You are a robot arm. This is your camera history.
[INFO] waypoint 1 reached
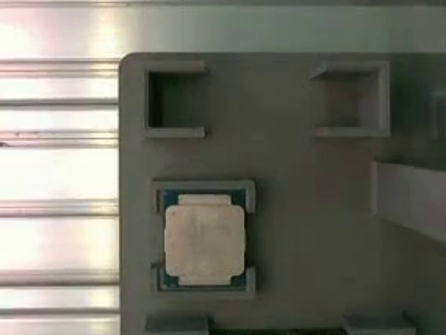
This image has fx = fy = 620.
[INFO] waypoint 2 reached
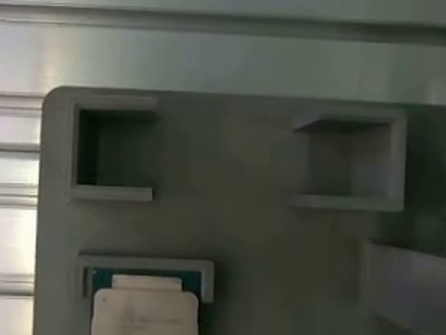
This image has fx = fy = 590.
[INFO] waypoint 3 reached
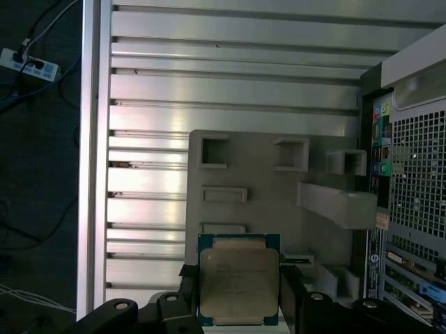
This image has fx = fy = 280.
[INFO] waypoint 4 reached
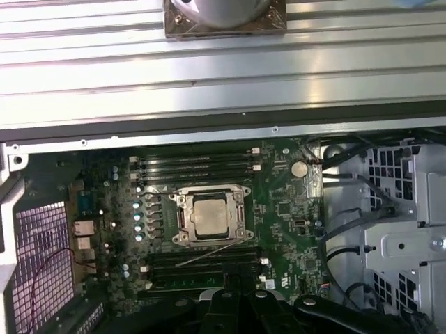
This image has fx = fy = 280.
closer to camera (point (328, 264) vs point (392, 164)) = Point (392, 164)
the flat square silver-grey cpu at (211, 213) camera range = 13.6 inches
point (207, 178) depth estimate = 13.7 inches
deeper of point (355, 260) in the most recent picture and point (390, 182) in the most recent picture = Point (355, 260) in the most recent picture
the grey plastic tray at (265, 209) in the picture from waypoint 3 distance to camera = 13.9 inches
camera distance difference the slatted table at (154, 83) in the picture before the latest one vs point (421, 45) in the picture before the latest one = 4.2 inches
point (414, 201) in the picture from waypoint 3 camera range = 10.5 inches
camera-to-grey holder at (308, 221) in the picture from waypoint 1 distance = 13.8 inches
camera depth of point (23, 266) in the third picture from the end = 9.7 inches
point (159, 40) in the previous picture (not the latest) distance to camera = 13.7 inches
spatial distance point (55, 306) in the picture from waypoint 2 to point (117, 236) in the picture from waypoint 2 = 1.6 inches
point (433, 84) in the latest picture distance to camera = 14.5 inches
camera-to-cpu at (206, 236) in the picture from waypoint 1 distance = 13.1 inches
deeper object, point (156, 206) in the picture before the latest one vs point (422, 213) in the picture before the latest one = Point (156, 206) in the picture before the latest one
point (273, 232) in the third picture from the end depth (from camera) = 10.2 inches
